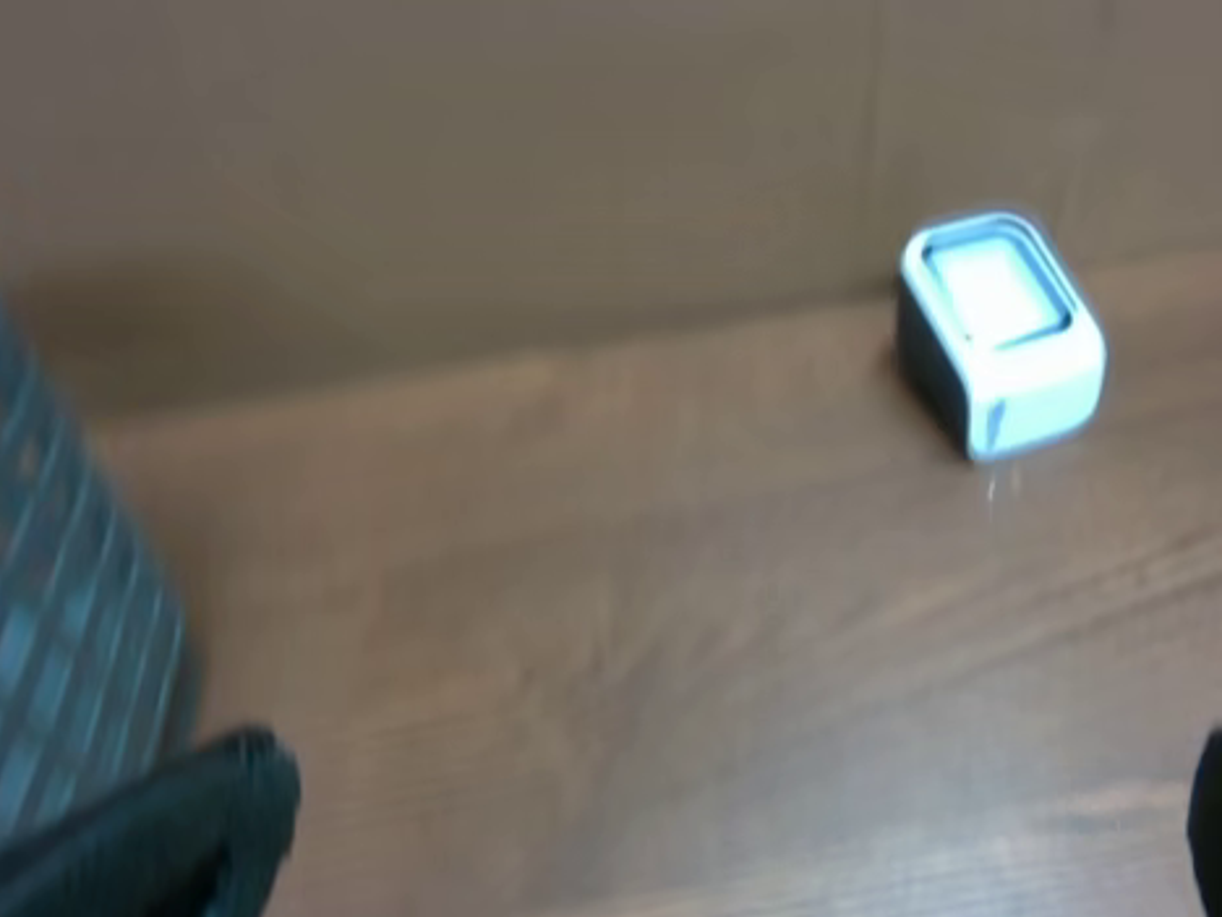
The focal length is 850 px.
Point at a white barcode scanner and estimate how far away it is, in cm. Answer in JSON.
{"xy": [1001, 333], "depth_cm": 48.6}
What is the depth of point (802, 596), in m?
0.45
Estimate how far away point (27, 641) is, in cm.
29.0
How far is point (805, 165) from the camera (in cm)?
55.4
